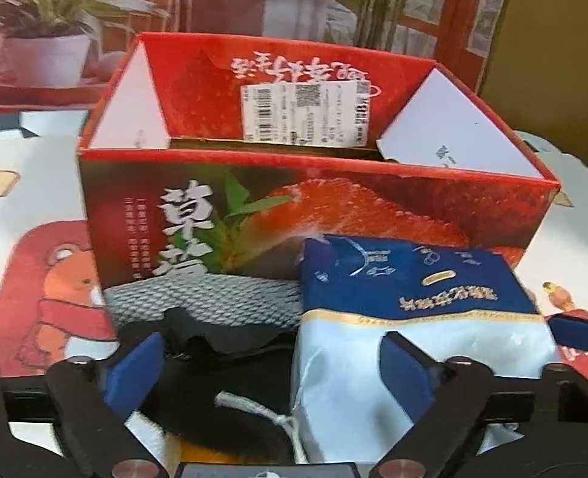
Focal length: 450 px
Input: How far does the camera sit from the pack near column 422, row 306, in cm? Just the number.
Output: 22.1
Input: Can you tell how much farther the camera is from the point at column 10, row 45 than from the box near column 313, row 179, in cm? Just the number.
Output: 30.4
Input: How far into the scene is the point at column 570, row 149, counting from the camera, in cm? Just the number.
Output: 71.6
Input: Find the real distance, not the image one, between the pack near column 422, row 306 and the box near column 313, row 179. Report lengths in cm. Just the number.
Output: 8.9
Input: What distance separates the point at column 569, row 115 from the camera, in cm? Just the number.
Output: 68.6
Input: How much further from the lens than the point at column 118, row 108 is the point at column 70, row 148, in cm? Just the number.
Output: 15.8
